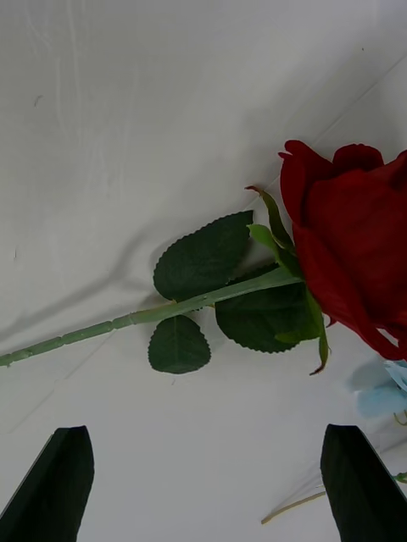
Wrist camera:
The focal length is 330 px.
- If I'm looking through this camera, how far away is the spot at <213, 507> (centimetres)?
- 31.5 cm
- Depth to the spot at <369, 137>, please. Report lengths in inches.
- 5.5 in
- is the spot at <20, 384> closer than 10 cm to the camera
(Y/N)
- N
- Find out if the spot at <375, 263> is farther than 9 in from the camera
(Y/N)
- N
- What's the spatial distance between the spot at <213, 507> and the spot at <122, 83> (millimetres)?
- 355 mm
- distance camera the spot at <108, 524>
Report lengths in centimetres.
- 31.9 cm
